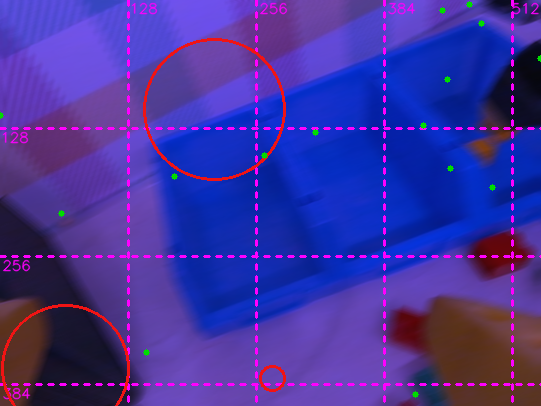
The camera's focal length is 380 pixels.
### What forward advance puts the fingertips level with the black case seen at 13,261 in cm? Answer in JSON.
{"estimate_cm": 21.1}

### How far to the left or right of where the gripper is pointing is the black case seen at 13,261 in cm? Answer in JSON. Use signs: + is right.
{"right_cm": -20.1}

